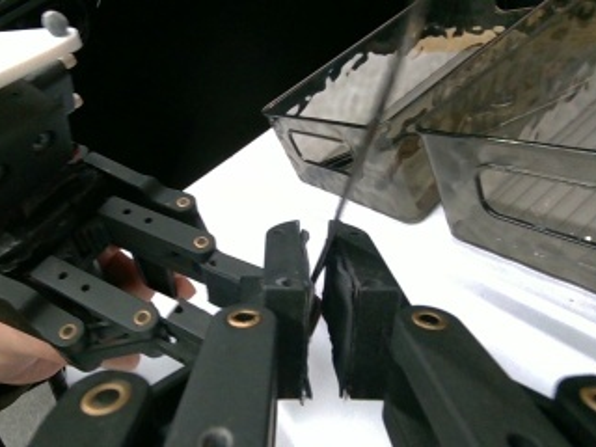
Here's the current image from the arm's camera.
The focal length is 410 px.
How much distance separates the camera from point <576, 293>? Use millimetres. 192 mm
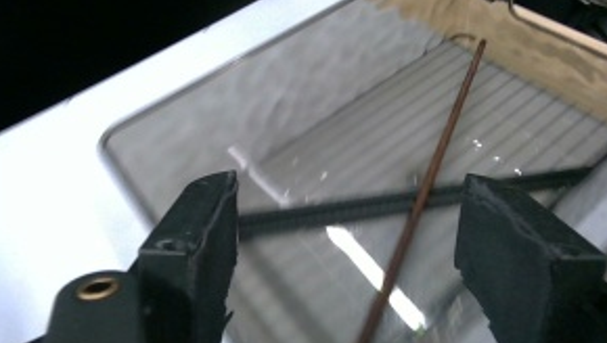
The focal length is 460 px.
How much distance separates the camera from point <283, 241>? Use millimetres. 246 mm
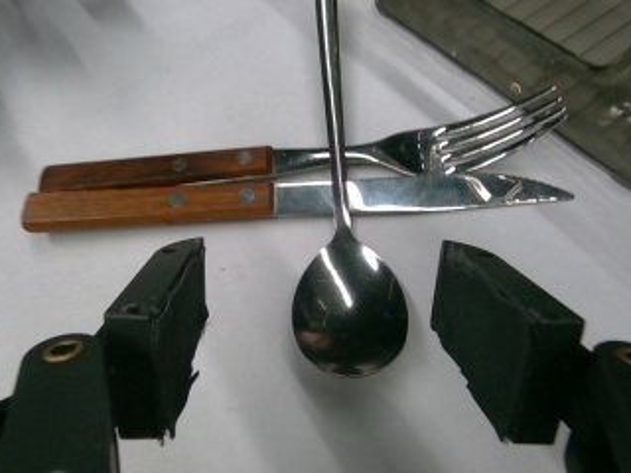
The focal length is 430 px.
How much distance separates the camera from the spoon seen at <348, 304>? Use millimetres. 130 mm
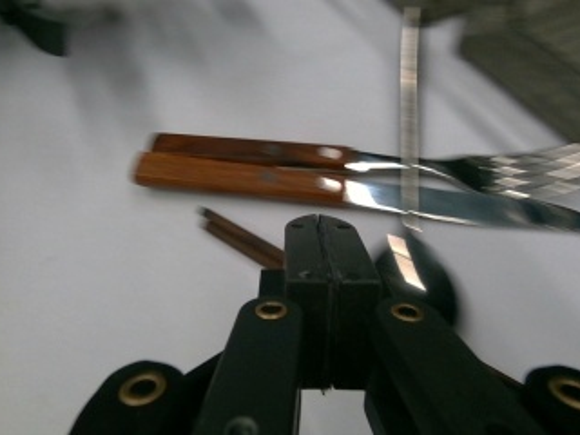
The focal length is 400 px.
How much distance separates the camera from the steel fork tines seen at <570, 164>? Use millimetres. 169 mm
